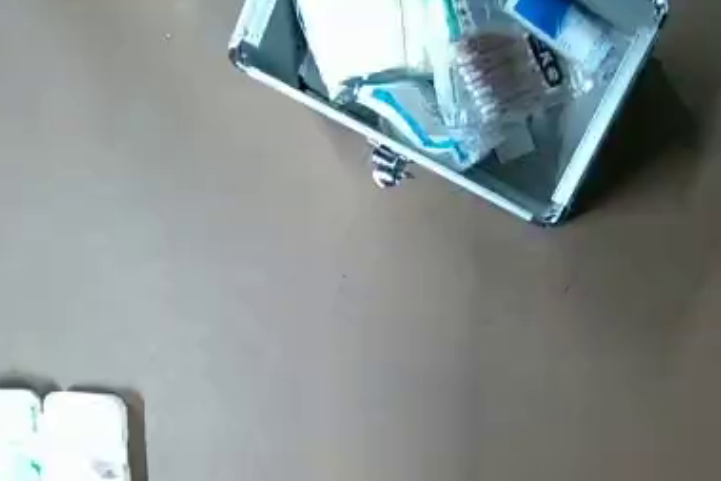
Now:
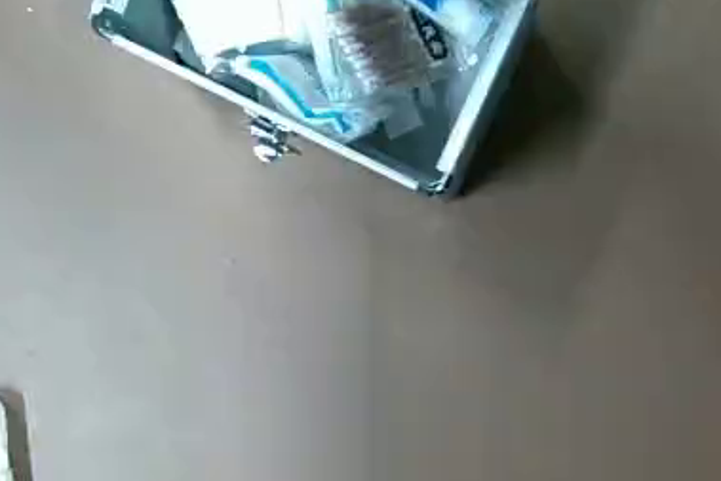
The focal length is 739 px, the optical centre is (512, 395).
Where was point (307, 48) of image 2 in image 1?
[427, 75]
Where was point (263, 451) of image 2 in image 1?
[362, 463]
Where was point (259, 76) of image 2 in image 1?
[381, 105]
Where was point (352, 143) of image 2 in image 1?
[468, 172]
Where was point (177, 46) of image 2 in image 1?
[302, 71]
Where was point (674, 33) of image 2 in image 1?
out of view
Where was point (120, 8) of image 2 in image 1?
[256, 40]
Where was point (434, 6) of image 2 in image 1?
[553, 33]
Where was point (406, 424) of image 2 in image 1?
[501, 445]
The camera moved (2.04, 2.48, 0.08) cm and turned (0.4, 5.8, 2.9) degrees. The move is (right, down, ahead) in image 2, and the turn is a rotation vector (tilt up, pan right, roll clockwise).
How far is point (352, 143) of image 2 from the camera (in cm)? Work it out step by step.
Match in image 1: (468, 172)
Lens distortion: small
Without the rotation = (468, 172) rotated by (-0.4, -5.8, -2.9) degrees = (381, 179)
Parallax in y = 179 - 143 = 36 px
Pixels from centre = 179 - 395 = -216 px
Depth = (focal length * move down - pixels from centre * move ahead) / parallax = (739 * 2.48 - (-216) * 0.08) / 36 = (1832.72 - (-17.28)) / 36 = 1850 / 36 = 51.4 cm
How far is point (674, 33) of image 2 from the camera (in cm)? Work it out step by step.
Match in image 1: out of view, so can't triangulate
Estimated depth: about 57.8 cm
